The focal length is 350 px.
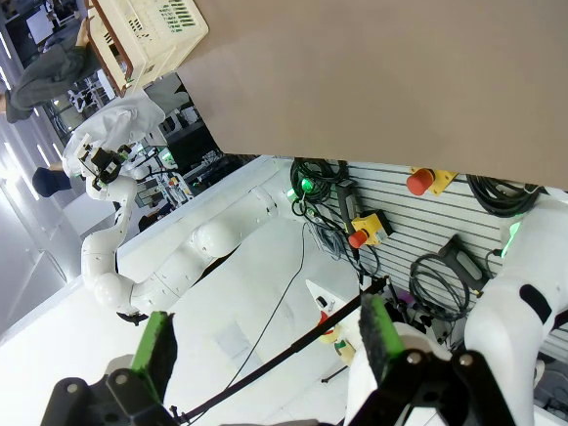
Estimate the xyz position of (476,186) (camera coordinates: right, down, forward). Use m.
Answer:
(0.324, -0.045, 0.530)

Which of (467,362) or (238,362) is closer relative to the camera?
(467,362)

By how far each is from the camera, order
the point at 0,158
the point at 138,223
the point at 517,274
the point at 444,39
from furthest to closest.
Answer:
1. the point at 138,223
2. the point at 0,158
3. the point at 517,274
4. the point at 444,39

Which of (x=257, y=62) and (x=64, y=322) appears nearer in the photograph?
(x=257, y=62)

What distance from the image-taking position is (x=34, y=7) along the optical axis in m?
4.418

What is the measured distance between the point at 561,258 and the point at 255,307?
6.557 ft

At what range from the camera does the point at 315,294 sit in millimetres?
1342

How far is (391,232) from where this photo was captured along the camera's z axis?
2.873 feet

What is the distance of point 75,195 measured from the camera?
5.159 m

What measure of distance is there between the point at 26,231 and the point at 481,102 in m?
3.974

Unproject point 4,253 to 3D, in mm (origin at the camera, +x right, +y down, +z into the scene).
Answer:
(-2396, 346, 2323)

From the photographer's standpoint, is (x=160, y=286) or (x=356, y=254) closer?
(x=160, y=286)

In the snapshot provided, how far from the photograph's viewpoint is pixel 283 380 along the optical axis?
2.336 metres

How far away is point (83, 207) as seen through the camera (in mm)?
4809

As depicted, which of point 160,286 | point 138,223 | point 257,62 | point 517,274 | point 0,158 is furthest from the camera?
point 138,223

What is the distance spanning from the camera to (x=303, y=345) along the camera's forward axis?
730 millimetres

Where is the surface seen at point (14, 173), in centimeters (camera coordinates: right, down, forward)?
(-334.3, -50.4, 343.3)

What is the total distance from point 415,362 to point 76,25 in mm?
6703

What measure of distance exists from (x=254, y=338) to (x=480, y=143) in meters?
2.138

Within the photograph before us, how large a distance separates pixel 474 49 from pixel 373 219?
23.21 inches

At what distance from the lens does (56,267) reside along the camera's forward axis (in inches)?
125.62

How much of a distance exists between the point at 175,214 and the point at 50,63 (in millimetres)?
1116

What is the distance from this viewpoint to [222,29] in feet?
2.231
